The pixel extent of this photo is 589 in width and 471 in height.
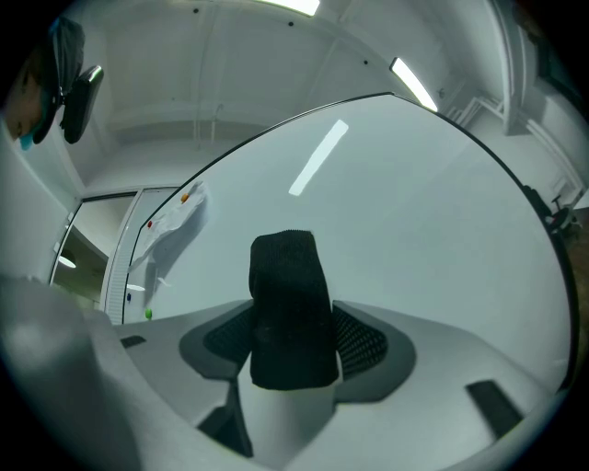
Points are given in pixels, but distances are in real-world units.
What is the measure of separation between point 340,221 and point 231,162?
33.2cm

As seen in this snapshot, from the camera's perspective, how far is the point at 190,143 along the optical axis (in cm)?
138.5

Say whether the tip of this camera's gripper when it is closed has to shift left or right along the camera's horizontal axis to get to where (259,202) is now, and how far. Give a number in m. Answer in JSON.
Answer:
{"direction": "left", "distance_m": 0.046}

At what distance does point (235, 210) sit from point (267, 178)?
79mm

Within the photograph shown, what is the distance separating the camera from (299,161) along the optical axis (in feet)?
0.73

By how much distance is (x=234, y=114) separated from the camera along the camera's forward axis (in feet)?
4.36

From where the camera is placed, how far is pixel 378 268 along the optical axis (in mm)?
116

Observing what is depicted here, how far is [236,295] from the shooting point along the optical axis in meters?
0.15

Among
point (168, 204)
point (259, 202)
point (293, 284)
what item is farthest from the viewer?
point (168, 204)

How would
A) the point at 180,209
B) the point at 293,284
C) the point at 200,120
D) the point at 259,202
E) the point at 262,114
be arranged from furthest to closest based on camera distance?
1. the point at 262,114
2. the point at 200,120
3. the point at 180,209
4. the point at 259,202
5. the point at 293,284

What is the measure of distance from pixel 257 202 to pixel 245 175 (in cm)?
10.0

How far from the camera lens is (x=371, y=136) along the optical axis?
7.77 inches

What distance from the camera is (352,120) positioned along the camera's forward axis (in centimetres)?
24.1

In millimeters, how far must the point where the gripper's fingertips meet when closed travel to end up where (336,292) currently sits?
49

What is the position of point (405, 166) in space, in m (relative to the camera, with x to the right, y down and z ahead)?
(0.155, -0.095, 0.150)

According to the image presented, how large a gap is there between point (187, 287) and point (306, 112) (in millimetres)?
513

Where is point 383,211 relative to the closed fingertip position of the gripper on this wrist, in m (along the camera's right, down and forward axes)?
(0.106, -0.079, 0.031)

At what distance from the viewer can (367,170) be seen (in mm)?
168

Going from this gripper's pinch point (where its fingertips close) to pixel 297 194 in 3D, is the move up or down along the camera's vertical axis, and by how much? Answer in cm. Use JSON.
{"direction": "up", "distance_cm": 10.9}

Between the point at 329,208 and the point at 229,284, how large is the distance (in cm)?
15.8

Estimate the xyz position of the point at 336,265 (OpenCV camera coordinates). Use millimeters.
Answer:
(42, 31, 132)

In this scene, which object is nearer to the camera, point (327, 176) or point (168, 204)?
point (327, 176)

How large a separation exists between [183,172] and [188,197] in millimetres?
1261

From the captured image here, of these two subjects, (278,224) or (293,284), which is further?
(278,224)

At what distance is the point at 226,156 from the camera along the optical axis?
36.1 centimetres

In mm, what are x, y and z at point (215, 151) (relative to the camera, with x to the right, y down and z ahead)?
(-998, -1065, 1480)
